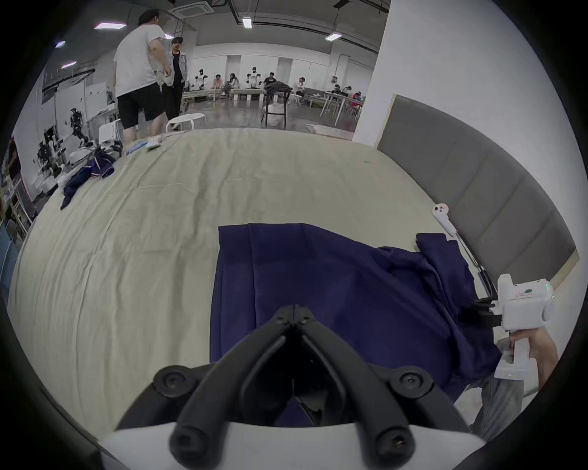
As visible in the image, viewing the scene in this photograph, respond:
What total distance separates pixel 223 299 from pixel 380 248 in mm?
285

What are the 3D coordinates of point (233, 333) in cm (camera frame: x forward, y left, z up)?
(18.9, 7.7, -12.5)

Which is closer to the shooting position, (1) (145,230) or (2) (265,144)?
(1) (145,230)

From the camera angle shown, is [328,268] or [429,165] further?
[429,165]

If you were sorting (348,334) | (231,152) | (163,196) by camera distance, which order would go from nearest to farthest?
(348,334), (163,196), (231,152)

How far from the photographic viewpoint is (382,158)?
788 millimetres

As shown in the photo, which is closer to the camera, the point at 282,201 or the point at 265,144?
the point at 282,201

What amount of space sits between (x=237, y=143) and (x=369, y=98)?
115.8cm

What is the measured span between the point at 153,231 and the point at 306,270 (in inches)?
11.59

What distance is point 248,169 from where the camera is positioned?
0.45 m

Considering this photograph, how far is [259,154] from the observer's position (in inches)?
20.75

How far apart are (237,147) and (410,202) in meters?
0.64

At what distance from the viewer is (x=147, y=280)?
20.6cm

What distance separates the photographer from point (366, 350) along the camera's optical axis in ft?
0.63

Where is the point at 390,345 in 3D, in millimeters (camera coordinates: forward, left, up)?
(199, -141, -161)

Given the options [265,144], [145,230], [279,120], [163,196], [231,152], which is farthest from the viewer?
[279,120]

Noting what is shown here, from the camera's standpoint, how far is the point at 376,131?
1.00m

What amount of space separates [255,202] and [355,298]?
0.27 m

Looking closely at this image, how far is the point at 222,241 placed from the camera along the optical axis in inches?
10.45

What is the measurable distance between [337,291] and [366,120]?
4.555 feet

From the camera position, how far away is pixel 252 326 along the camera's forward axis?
0.20 m

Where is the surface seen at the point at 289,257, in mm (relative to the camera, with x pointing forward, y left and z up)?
(273, 7, -34)

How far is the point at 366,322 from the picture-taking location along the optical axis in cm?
22.1
